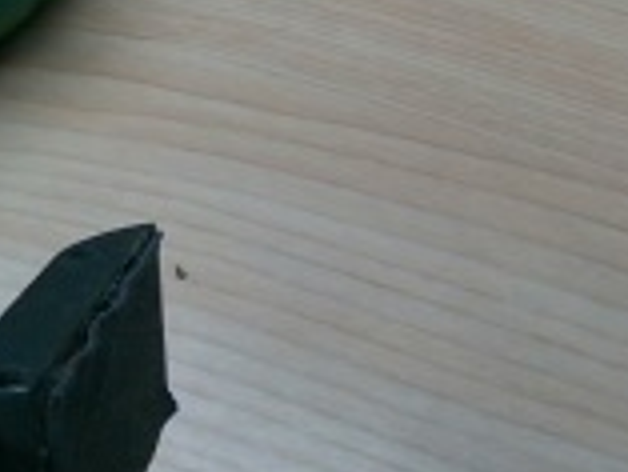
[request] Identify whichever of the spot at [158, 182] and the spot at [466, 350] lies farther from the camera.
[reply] the spot at [158, 182]
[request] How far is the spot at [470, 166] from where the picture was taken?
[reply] approx. 17.7 cm
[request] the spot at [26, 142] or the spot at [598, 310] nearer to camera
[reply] the spot at [598, 310]
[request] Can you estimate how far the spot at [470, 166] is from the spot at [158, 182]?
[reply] approx. 6.4 cm
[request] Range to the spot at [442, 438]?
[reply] approx. 14.4 cm
